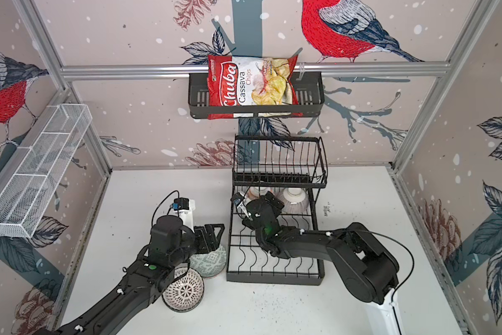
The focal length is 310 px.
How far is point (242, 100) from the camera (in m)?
0.890
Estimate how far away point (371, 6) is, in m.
0.843
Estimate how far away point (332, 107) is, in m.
1.082
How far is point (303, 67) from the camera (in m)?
0.914
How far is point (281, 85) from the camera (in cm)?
87.0
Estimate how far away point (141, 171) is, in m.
1.241
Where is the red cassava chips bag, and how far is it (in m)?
(231, 80), 0.882 m
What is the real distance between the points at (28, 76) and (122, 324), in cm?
73.6
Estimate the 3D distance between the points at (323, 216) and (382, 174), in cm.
34.2
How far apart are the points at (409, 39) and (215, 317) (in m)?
0.988
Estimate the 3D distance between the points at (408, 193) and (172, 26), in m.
1.036
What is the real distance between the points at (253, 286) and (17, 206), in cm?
64.6
